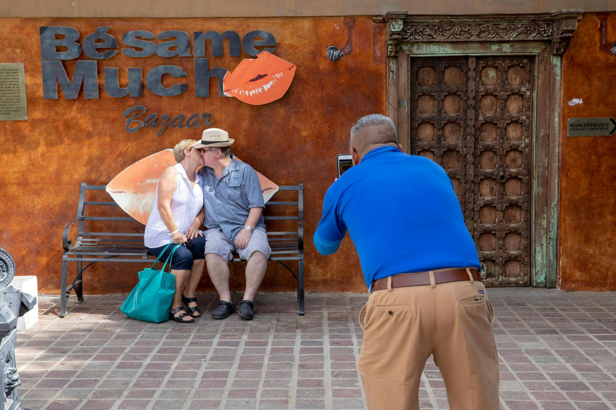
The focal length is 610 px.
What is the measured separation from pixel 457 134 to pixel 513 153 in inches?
24.5

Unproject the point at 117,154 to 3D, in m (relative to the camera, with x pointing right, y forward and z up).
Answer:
(-1.93, 6.21, 0.52)

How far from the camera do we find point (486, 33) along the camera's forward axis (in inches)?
239

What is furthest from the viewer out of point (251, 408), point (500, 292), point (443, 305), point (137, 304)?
point (500, 292)

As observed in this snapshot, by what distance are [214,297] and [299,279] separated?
43.7 inches

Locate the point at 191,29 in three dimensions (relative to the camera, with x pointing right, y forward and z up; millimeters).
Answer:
(-1158, 6094, 1755)

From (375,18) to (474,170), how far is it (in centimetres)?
184

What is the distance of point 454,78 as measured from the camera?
6.27 metres

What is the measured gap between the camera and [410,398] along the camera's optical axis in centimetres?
242

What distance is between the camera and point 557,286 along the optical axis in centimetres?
636

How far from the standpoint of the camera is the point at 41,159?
6.21 metres

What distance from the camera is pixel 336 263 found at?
6.32 meters

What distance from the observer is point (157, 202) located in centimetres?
546

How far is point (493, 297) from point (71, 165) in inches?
176

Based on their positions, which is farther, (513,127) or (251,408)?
(513,127)

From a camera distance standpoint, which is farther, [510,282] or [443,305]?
[510,282]

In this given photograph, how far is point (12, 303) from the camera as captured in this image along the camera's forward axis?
319 centimetres

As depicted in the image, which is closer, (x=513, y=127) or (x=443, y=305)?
(x=443, y=305)

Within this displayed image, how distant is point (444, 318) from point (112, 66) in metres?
4.86

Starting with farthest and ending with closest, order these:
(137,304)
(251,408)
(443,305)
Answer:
(137,304)
(251,408)
(443,305)

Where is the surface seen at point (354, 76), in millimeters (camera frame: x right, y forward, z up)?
(469, 6148, 1294)

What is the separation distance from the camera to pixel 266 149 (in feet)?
20.5

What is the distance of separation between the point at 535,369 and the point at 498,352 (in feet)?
1.24
